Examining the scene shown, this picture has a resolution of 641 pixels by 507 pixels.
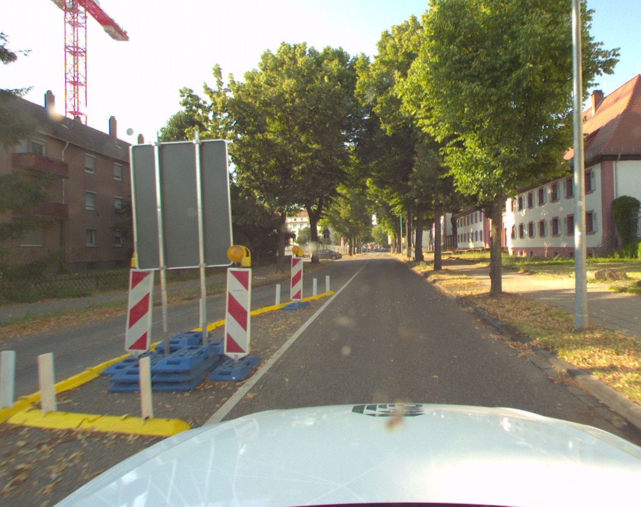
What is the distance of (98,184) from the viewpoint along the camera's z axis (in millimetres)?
36494

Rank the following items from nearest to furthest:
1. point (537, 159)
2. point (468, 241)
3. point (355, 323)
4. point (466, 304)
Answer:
1. point (355, 323)
2. point (537, 159)
3. point (466, 304)
4. point (468, 241)

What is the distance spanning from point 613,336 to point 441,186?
16248mm

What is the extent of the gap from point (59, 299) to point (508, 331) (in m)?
13.4

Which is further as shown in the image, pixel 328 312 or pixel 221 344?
pixel 328 312

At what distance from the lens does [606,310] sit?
785 centimetres

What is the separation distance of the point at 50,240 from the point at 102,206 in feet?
20.0

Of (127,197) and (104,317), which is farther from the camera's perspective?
(127,197)

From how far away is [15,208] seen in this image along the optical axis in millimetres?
14931

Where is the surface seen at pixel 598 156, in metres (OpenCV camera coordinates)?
(19.09, -6.49, 26.91)

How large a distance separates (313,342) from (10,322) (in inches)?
291

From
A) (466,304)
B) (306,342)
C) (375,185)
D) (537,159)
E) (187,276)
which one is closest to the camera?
(306,342)

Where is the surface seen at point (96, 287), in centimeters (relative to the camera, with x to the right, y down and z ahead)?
(-851, 128, 1845)

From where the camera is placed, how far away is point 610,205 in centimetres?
2655

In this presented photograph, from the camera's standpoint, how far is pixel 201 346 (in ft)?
18.9

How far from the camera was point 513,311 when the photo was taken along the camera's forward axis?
8.61 metres

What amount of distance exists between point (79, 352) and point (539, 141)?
10504 mm

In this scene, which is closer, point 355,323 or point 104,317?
point 355,323

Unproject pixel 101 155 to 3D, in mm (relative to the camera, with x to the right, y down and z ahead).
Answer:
(-16492, -7583, 36203)

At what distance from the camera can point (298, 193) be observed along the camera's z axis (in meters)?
22.5

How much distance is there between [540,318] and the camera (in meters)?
7.54

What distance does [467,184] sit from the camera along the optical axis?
11.0m

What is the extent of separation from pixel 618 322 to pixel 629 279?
24.6 ft
